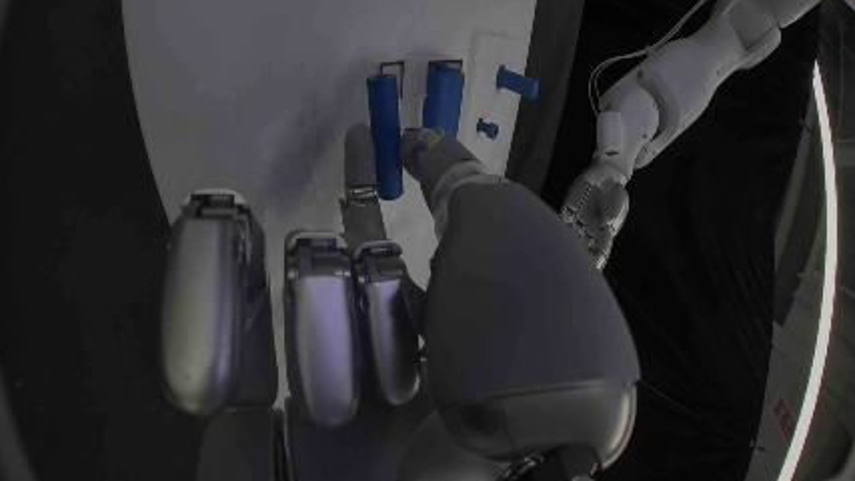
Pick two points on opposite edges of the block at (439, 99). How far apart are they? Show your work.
Real size ~ 2.5 cm
Edges: (426, 97), (462, 103)
Apparent size = sqrt((462 - 426)**2 + (103 - 97)**2) = 36 px
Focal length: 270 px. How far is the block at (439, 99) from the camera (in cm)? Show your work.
Depth = focal length * real size / apparent size = 270 * 2.5 / 36 = 18.8 cm
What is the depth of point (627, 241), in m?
0.80
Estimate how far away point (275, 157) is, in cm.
12.3
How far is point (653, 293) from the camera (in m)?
0.73
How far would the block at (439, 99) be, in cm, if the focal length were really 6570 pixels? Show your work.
Depth = focal length * real size / apparent size = 6570 * 2.5 / 36 = 456.2 cm
